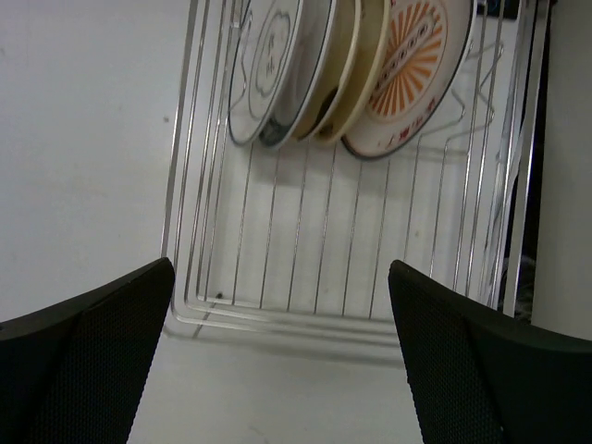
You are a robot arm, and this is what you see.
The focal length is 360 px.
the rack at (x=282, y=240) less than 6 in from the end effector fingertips nope
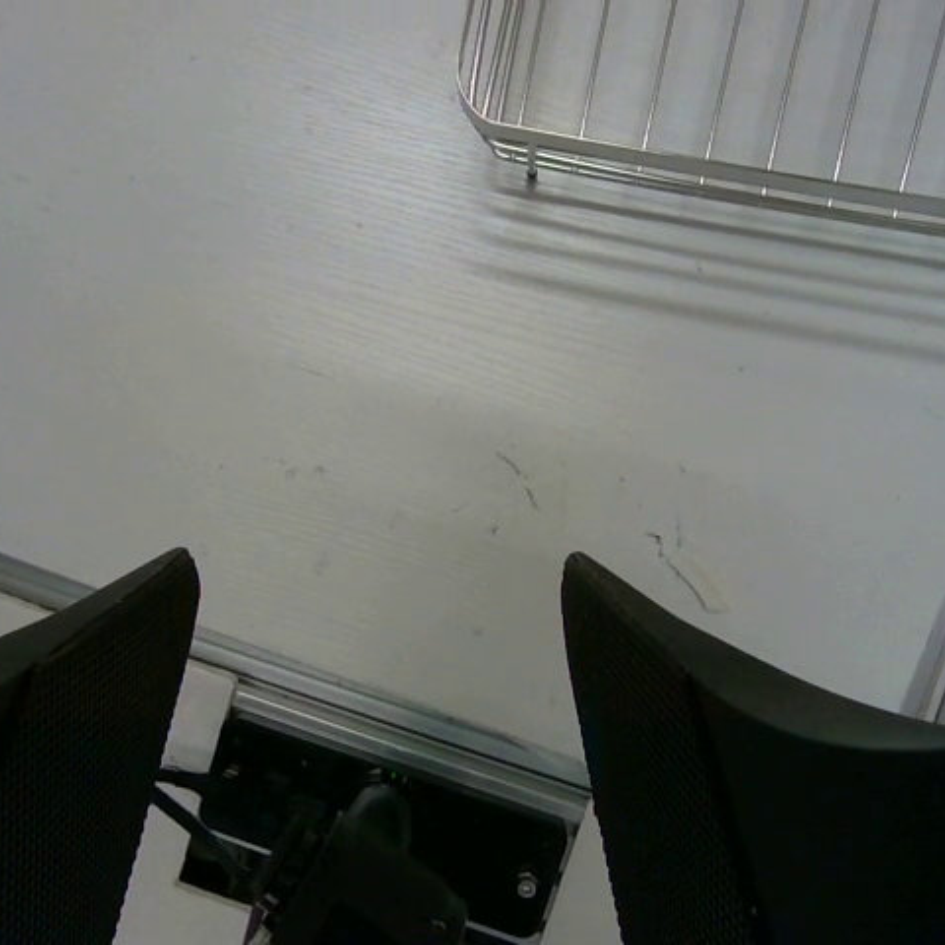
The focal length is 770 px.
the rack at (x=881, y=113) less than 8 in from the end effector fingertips nope
